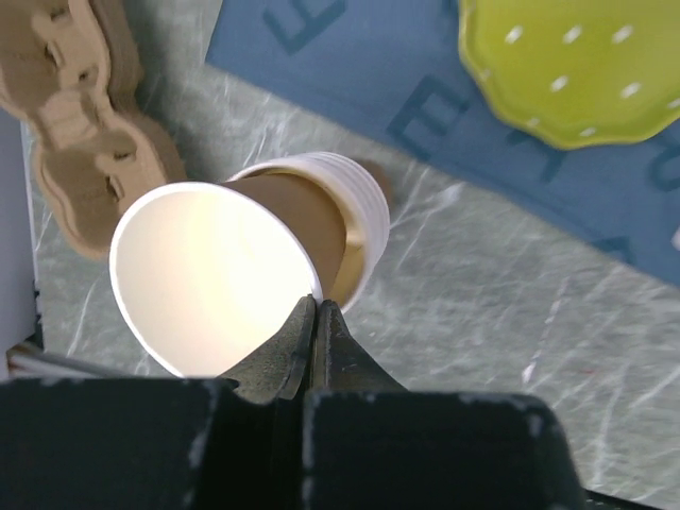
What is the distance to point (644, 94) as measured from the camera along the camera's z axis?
0.291m

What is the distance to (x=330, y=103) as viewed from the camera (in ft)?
1.083

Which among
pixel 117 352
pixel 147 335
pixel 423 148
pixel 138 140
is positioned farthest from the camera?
pixel 117 352

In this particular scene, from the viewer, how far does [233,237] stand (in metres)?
0.197

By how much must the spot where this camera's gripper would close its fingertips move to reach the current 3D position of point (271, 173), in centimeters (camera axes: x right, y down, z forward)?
(-2.4, -5.6, 3.9)

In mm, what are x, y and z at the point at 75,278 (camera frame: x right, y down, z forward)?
(-273, 22, 428)

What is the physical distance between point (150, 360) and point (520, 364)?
37.7 centimetres

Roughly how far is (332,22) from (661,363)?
399 millimetres

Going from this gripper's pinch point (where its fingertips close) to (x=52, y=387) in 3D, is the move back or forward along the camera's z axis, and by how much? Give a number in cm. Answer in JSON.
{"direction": "back", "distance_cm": 11.6}

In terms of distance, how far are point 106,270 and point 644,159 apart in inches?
19.11

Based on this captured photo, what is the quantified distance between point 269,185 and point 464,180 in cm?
21.8

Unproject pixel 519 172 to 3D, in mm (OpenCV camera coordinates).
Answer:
(142, -67, 326)

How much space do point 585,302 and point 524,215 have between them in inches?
3.78

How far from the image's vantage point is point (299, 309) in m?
0.127

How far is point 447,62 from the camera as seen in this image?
1.010 ft

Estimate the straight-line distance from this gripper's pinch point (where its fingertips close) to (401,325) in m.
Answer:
0.252

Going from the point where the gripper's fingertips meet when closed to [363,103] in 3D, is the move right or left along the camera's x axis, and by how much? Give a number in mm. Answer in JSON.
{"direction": "right", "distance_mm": 26}

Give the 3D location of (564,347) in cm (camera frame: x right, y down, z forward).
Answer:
(20.3, 8.1, 37.1)

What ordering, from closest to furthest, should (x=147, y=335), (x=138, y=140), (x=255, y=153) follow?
(x=147, y=335) → (x=138, y=140) → (x=255, y=153)

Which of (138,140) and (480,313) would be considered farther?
(480,313)

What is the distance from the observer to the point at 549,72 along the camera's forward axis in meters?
0.296

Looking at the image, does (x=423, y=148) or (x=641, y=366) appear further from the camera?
(x=641, y=366)

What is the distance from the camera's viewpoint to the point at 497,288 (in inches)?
14.28

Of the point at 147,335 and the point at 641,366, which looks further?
the point at 641,366

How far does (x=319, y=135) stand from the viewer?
344 millimetres

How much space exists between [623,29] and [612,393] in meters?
0.303

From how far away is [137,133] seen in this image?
0.293 meters
